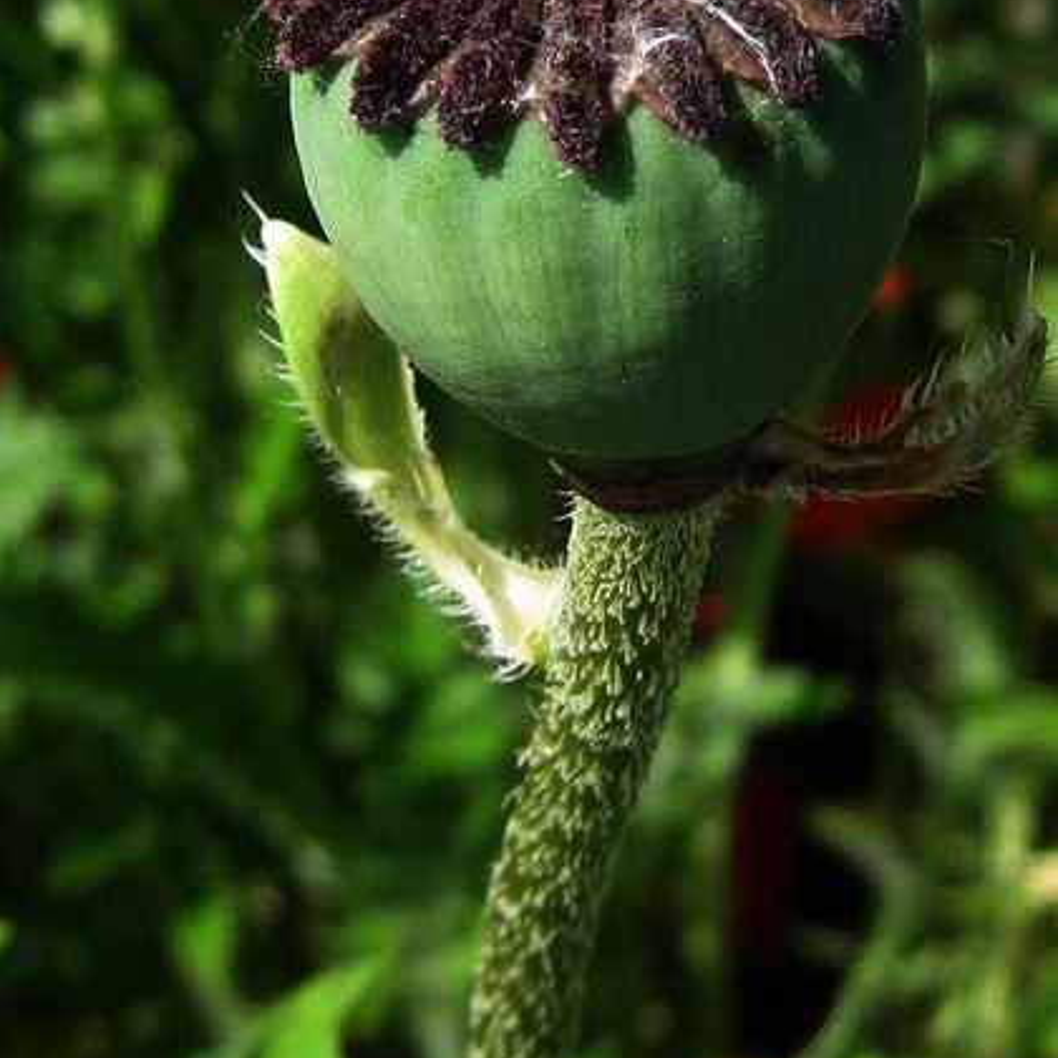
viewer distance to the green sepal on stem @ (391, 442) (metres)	0.230
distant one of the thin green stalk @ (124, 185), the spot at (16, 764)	spot at (16, 764)
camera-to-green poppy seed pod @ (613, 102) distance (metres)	0.203
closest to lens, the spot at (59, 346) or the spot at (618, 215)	spot at (618, 215)
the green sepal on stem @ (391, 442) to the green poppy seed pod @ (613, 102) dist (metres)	0.033
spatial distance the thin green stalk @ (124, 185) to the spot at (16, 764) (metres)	0.089
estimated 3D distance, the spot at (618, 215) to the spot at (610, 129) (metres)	0.004
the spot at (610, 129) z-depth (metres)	0.203
